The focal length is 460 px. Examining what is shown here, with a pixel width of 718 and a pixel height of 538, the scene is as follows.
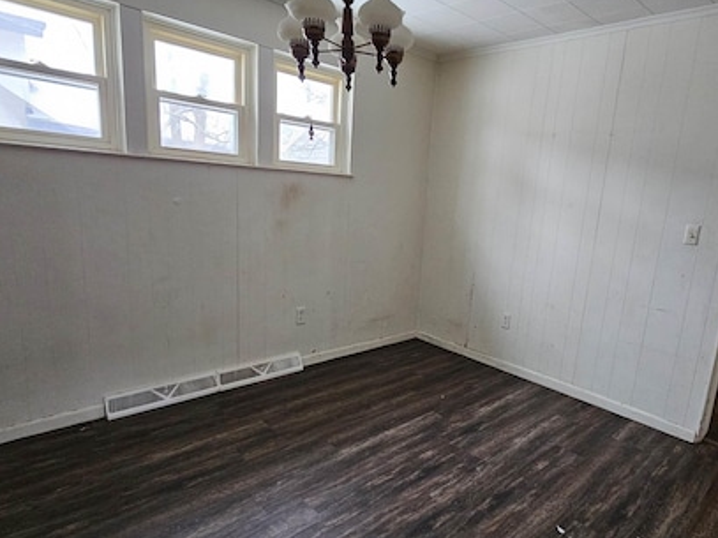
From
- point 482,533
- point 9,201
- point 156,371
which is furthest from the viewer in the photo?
point 156,371

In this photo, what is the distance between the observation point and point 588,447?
2.58m

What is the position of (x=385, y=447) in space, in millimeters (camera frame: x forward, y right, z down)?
(2606, 171, 1023)

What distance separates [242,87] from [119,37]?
74 cm

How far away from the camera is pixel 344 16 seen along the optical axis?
182cm

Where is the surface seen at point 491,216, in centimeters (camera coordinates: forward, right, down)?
(383, 115, -45)

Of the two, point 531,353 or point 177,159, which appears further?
point 531,353

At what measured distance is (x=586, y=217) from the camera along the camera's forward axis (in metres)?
3.14

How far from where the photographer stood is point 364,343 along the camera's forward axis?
13.7ft

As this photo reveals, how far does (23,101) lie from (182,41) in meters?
0.92

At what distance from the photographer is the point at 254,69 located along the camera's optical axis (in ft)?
10.6

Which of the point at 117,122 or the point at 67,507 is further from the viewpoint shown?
the point at 117,122

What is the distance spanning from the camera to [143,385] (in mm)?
3078

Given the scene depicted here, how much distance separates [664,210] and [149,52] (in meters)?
3.24

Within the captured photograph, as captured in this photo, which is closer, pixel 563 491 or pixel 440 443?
pixel 563 491

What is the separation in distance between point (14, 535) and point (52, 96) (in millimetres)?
2066

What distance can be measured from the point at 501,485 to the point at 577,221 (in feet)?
6.41

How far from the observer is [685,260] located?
262cm

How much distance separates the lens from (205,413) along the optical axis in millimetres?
2996

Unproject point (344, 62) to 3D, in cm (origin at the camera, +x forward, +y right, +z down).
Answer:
(185, -4, -80)

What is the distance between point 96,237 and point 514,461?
104 inches

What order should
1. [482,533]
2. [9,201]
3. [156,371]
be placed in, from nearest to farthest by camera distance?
1. [482,533]
2. [9,201]
3. [156,371]

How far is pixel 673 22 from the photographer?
2.64m
